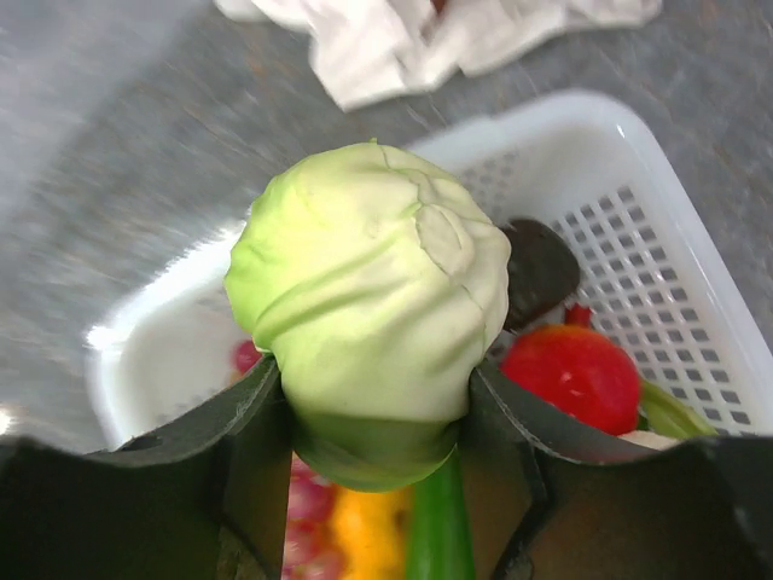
Q1. Quick one: depth of the green cabbage-like food? (Unit: meters) Leave out the unit.
A1. 0.099

Q2. How wide does the hand have to open to take the green cabbage-like food? (Unit: meters) Leave out the unit.
A2. 0.066

